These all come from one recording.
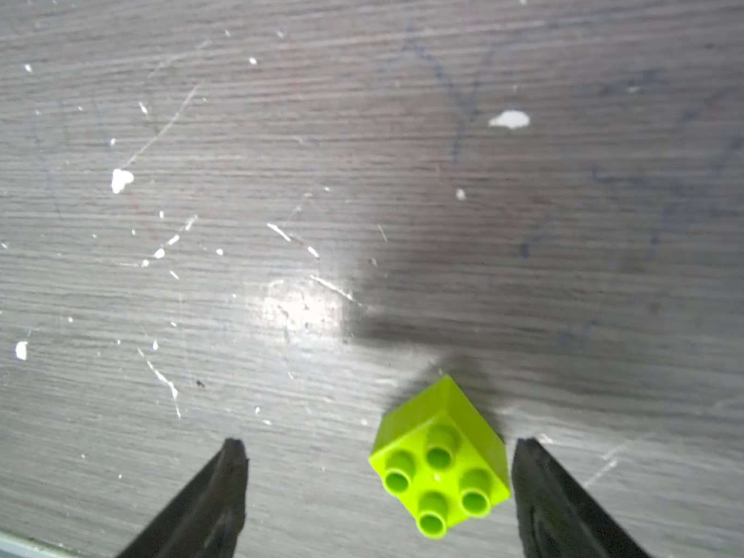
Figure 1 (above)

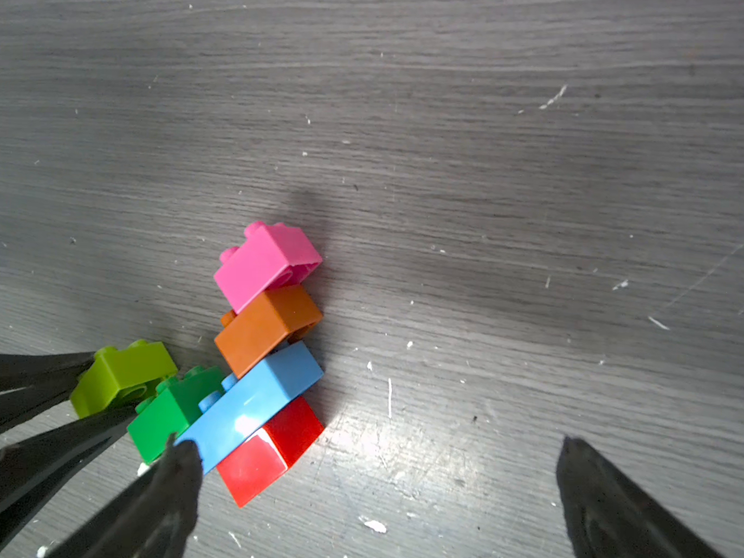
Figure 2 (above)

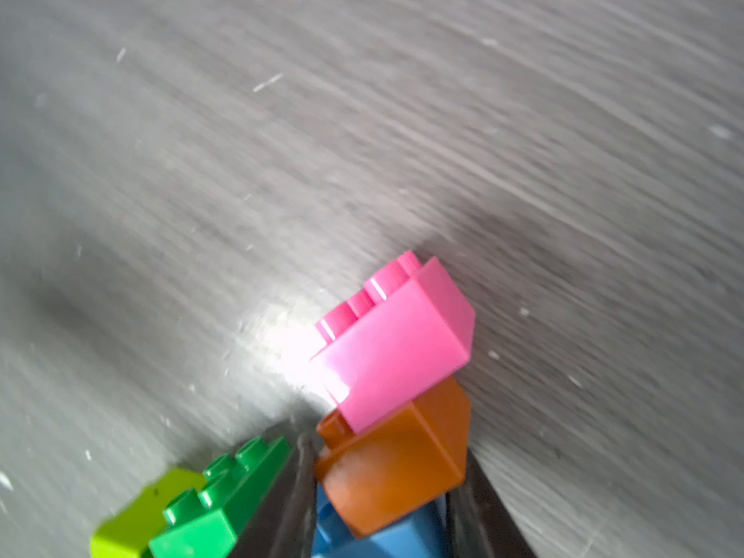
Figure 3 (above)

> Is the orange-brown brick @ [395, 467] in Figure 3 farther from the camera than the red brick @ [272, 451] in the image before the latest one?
no
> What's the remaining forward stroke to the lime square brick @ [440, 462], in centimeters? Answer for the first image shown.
about 0.5 centimetres
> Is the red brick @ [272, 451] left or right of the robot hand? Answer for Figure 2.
left
